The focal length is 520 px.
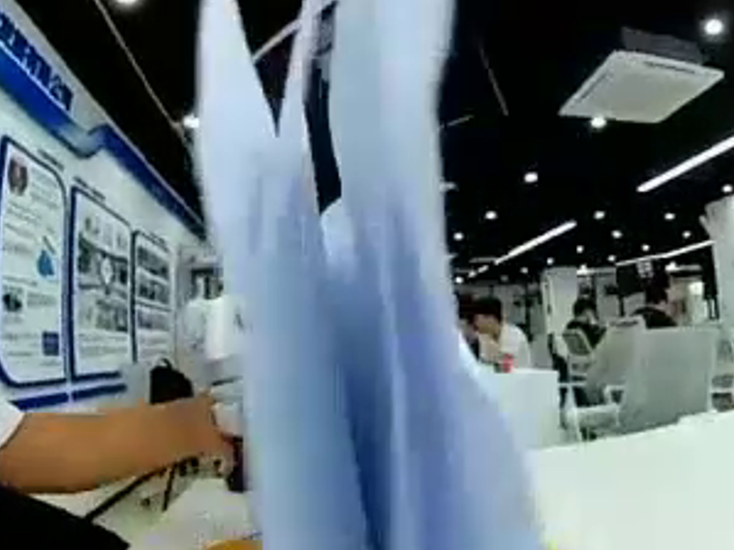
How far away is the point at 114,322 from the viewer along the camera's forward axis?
3.110 m

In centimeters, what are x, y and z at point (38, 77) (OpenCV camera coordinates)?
(-167.7, -102.8, 210.7)

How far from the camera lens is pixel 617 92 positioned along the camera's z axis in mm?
3066

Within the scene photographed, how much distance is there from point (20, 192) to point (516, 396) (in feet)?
7.974

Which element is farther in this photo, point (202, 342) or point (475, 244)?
point (475, 244)

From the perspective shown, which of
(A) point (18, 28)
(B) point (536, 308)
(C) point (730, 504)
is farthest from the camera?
(B) point (536, 308)

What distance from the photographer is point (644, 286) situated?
4634 mm

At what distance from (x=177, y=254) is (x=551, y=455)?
468.7cm

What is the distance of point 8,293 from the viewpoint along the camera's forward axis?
186.4cm

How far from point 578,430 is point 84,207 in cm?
289.9

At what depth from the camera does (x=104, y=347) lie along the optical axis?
2.915 m

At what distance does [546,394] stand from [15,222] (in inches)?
98.11

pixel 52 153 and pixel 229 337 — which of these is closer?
pixel 229 337

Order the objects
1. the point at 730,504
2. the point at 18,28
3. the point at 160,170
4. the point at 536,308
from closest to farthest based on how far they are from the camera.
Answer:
the point at 730,504, the point at 18,28, the point at 160,170, the point at 536,308

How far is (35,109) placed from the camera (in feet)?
6.865

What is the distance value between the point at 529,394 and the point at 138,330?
283.2 centimetres

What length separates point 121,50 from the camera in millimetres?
2896

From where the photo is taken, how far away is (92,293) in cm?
279.3

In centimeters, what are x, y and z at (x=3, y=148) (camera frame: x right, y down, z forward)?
(-160.9, -58.1, 182.8)

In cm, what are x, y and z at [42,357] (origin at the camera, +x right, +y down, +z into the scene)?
(-157.2, 37.7, 212.3)

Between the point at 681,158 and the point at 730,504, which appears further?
the point at 681,158

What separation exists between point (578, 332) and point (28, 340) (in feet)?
14.471

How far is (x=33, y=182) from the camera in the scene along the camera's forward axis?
6.945ft
